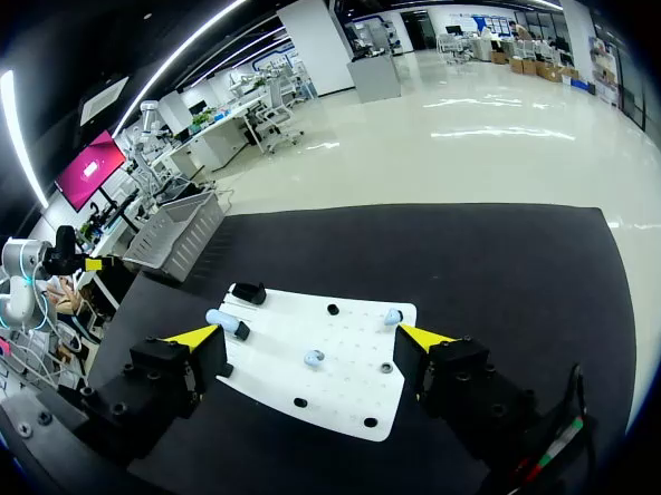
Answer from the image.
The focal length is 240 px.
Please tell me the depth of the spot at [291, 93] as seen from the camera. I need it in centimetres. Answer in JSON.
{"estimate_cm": 440.7}
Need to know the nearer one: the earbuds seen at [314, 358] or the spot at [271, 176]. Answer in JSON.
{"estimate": "earbuds seen at [314, 358]"}
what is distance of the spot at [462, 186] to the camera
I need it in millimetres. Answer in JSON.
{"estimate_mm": 1380}
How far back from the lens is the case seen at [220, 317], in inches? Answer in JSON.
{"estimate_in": 11.2}
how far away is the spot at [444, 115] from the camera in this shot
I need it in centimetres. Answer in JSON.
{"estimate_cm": 218.9}
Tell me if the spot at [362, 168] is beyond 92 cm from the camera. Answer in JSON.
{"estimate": true}
